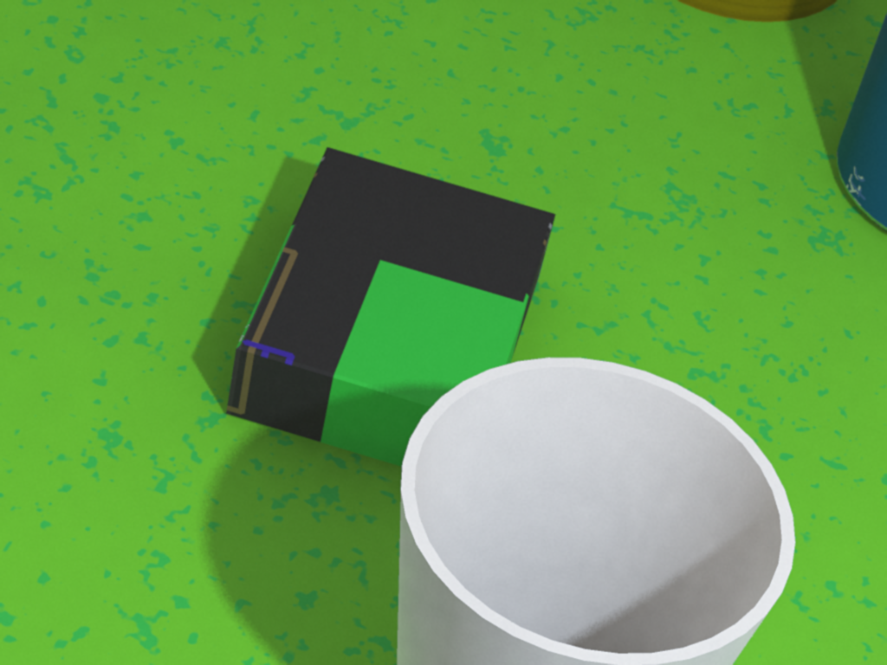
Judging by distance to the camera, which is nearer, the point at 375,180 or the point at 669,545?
the point at 669,545

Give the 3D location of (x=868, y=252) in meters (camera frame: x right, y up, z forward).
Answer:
(0.133, 0.025, 0.779)

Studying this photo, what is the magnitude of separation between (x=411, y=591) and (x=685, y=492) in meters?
0.08

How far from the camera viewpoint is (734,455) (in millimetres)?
577

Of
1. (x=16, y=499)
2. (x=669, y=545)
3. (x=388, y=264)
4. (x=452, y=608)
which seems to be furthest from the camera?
(x=388, y=264)

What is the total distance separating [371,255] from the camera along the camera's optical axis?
27.54 inches

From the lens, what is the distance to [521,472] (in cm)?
60.0

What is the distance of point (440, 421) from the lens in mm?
566

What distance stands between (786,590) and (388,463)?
114mm

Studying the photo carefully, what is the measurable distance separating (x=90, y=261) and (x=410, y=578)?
0.679 ft

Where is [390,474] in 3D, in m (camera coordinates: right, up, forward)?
(-0.015, -0.039, 0.680)

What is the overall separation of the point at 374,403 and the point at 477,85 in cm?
17.2

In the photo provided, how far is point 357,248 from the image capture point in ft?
2.30

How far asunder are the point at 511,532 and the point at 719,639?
9.2 centimetres

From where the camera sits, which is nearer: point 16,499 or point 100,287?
point 16,499

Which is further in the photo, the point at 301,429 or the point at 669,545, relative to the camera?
the point at 301,429

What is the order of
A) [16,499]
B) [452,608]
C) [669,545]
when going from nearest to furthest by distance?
[452,608]
[669,545]
[16,499]

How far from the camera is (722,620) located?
58.1cm

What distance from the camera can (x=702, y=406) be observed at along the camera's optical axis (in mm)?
581

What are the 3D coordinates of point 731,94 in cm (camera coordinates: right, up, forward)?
(9.5, 7.9, 82.3)

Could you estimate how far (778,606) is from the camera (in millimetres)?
670

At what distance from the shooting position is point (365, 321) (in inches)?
26.80
